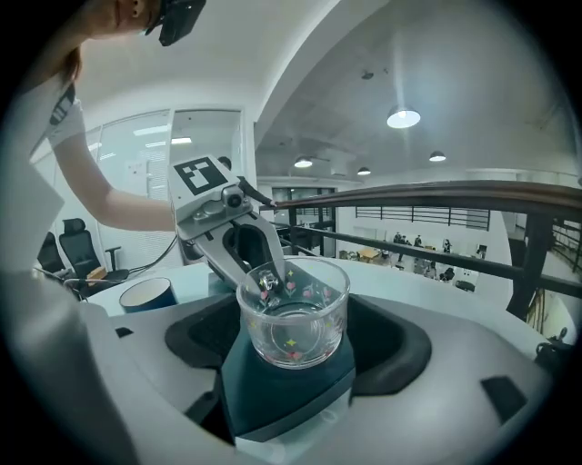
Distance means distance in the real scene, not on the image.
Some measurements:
Please determine how far apart the spot at 316,248 and the spot at 222,252 are.
656.7 centimeters
Please determine how far apart the spot at 386,291 and the spot at 348,223 are.
720.5 centimeters
Please determine how far apart the spot at 251,252 and the spot at 191,174 are.
12.9 centimeters
Nearer to camera: the spot at 316,248, or the spot at 251,252?
the spot at 251,252
Is the spot at 386,291 out past 47 centimeters from the camera?
no
Work out how far the spot at 222,252 is from the camera's viewpoint.
13.8 centimeters
Which one is closer up, the spot at 182,254 or the spot at 191,174?
the spot at 191,174
what depth is the spot at 348,223 at
686.6 centimeters
